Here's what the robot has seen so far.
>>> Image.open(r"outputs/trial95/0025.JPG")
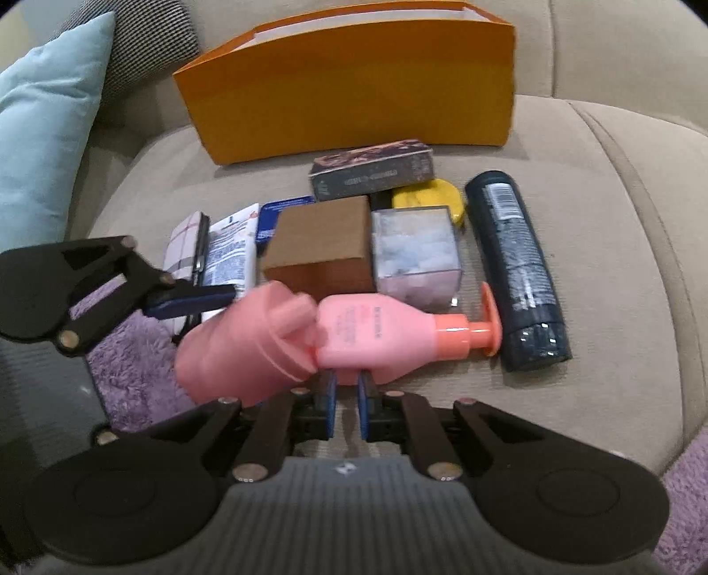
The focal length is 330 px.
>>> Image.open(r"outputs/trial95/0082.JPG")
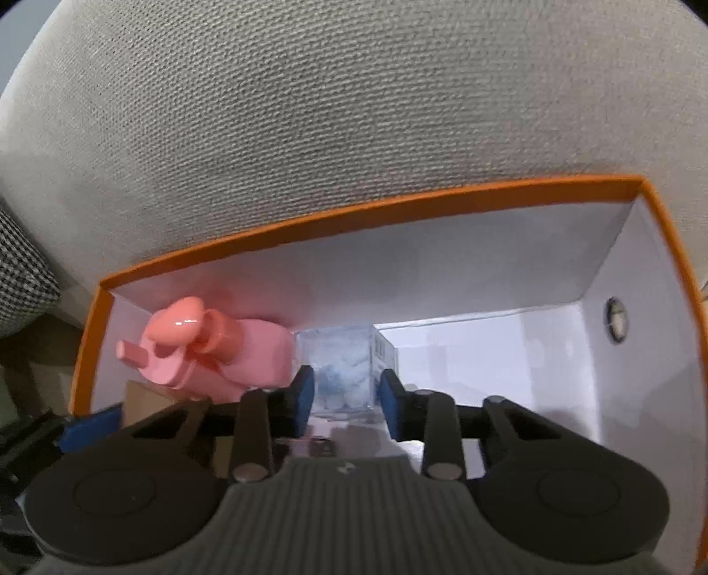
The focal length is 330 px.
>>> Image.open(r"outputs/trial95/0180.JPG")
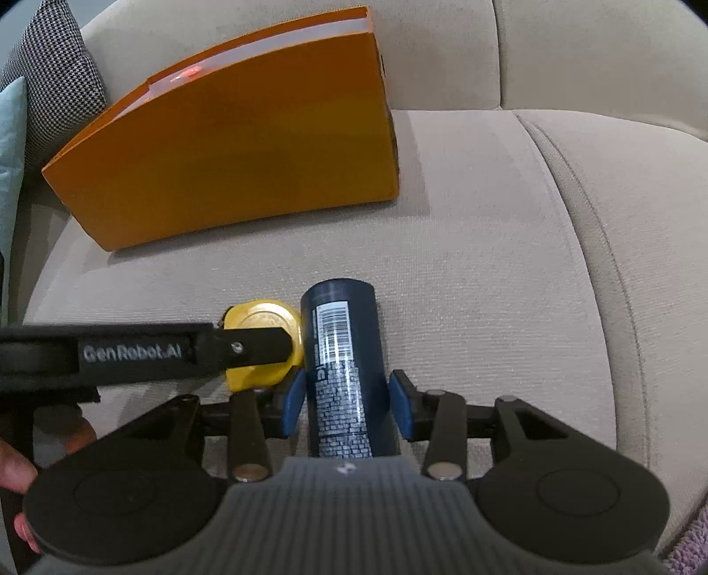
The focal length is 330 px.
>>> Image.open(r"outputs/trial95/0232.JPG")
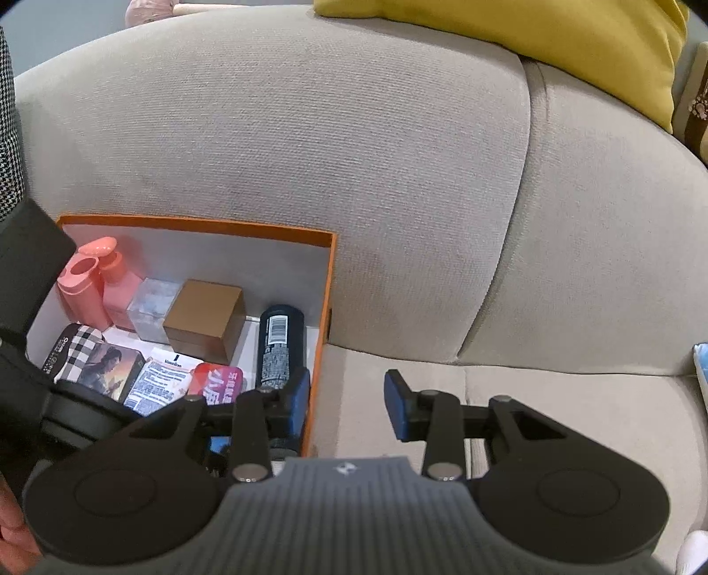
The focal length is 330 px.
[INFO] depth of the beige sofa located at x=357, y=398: 11.8 in
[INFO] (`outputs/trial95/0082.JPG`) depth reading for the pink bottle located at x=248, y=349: 7.3 in
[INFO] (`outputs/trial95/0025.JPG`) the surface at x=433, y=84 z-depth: 9.7 in
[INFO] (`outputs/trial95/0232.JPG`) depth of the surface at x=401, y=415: 3.9 in
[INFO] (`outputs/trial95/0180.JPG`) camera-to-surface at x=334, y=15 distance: 9.9 in
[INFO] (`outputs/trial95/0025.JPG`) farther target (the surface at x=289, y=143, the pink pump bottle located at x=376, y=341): the surface at x=289, y=143
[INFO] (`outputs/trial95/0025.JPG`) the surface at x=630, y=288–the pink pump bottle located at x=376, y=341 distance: 8.7 in
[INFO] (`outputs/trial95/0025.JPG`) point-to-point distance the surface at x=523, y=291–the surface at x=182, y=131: 21.4 in
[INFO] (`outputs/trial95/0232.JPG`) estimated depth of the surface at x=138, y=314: 10.5 in
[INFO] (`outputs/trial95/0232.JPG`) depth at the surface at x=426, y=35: 7.8 in
